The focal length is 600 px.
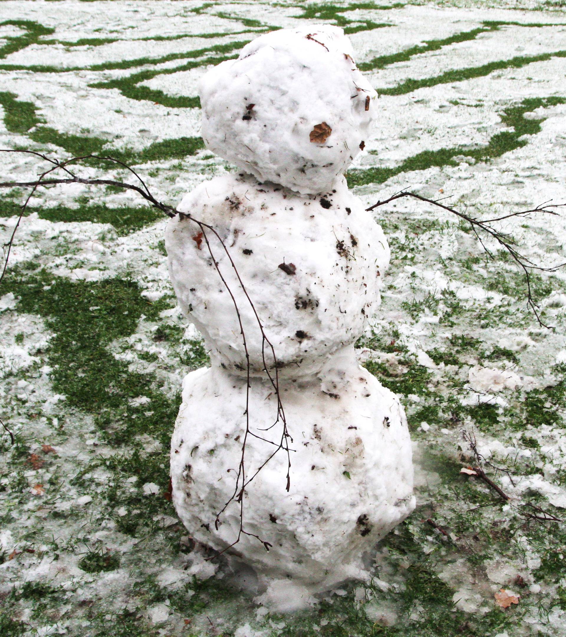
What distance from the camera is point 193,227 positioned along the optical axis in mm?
2398

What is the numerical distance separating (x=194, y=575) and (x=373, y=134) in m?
7.70

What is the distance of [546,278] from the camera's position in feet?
17.4

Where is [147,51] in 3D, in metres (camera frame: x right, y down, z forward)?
(-3.09, -6.11, 13.72)

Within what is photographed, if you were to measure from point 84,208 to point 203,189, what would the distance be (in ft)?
15.7

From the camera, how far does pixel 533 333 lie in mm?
4621

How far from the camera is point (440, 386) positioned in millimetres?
4160

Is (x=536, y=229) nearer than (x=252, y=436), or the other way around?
(x=252, y=436)

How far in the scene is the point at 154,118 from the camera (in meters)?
9.70

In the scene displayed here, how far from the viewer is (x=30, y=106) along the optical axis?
397 inches

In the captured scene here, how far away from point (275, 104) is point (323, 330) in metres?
0.87

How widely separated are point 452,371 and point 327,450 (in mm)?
2039

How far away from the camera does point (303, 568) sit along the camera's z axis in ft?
8.52

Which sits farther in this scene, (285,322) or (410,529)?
(410,529)

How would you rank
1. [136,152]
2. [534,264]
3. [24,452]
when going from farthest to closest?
1. [136,152]
2. [534,264]
3. [24,452]

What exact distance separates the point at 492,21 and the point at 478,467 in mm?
16694

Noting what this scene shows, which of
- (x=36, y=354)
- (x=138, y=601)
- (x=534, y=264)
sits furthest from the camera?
(x=534, y=264)

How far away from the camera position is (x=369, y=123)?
239cm

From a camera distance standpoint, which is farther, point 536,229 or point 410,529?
point 536,229

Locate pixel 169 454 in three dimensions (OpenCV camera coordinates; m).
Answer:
(-0.68, 0.81, 3.59)

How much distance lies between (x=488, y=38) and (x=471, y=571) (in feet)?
49.5

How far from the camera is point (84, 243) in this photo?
6.08 metres

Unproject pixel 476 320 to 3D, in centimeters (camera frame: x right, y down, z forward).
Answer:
(156, 2, 483)
